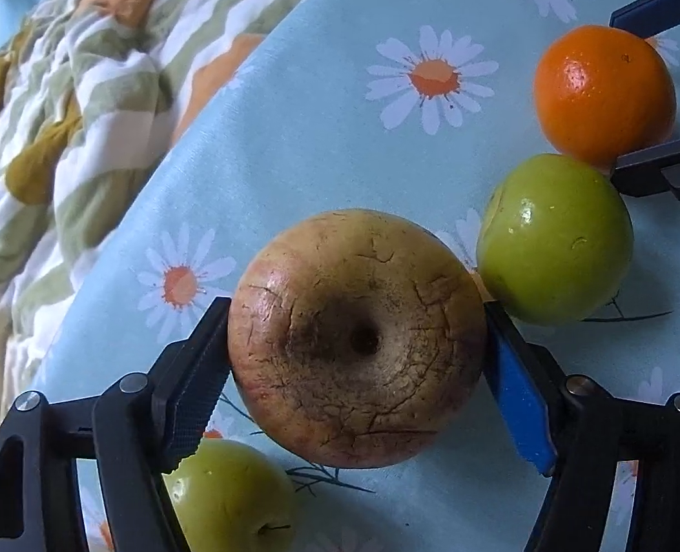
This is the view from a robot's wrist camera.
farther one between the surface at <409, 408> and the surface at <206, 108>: the surface at <206, 108>
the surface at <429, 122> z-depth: 15.7 cm
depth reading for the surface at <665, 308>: 12.1 cm
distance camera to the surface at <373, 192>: 15.7 cm
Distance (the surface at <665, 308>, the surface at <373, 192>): 13.3 cm
